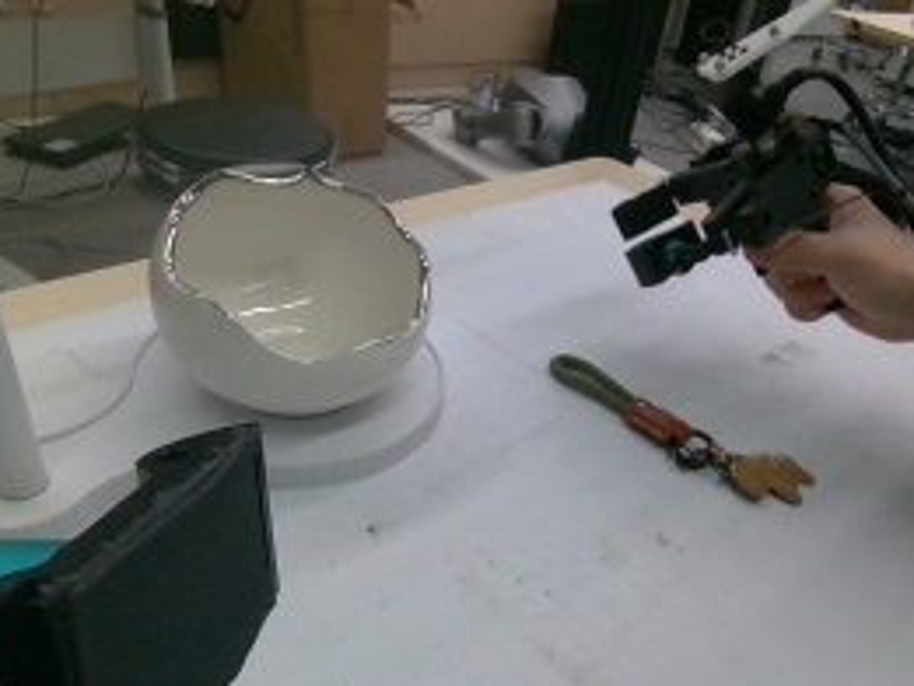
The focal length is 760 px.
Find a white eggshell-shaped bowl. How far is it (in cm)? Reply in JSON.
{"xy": [292, 292], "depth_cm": 42.4}
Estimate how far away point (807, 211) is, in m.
0.41
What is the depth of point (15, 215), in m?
1.80
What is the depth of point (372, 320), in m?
0.41
